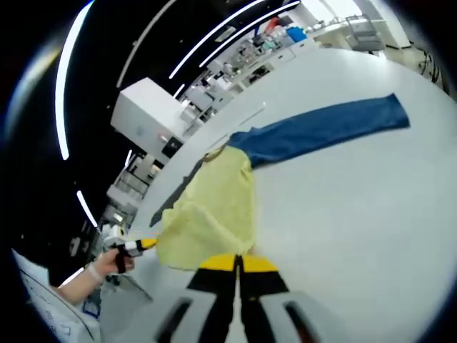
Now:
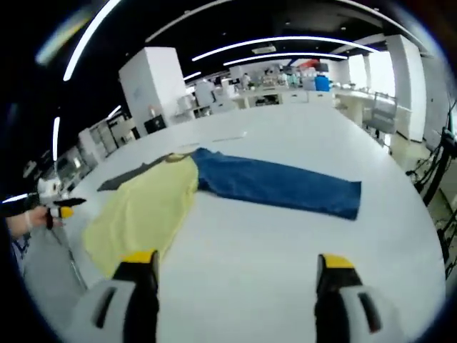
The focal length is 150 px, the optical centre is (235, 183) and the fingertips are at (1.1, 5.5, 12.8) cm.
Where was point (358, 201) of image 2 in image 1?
[402, 109]
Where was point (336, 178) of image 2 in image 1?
[371, 99]
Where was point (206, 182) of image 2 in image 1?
[258, 157]
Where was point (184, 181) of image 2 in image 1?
[235, 167]
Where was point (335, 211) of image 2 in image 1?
[390, 124]
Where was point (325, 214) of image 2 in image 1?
[381, 131]
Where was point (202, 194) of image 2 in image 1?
[259, 168]
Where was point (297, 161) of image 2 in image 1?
[328, 100]
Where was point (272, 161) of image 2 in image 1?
[308, 110]
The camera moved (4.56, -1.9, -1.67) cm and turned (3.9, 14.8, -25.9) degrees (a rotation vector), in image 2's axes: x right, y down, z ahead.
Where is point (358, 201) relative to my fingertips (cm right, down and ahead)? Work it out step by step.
In image 1: (402, 109)
Lens distortion: too large to triangulate
Depth by eye: about 17.8 cm
Right of the camera: about 19.5 cm
Down from the camera: about 2.8 cm
From the fingertips = (right, down, depth) - fingertips = (19.5, 2.8, 17.8) - (1.1, 5.5, 12.8) = (18.4, -2.7, 5.0) cm
Would closing now pinch that exact spot? no
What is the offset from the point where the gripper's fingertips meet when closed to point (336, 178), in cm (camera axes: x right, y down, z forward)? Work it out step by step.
In image 1: (371, 99)
Lens distortion: too large to triangulate
Depth by eye: about 23.6 cm
Right of the camera: about 18.9 cm
Down from the camera: about -1.0 cm
From the fingertips = (right, down, depth) - fingertips = (18.9, -1.0, 23.6) - (1.1, 5.5, 12.8) = (17.8, -6.5, 10.8) cm
Would closing now pinch that exact spot? no
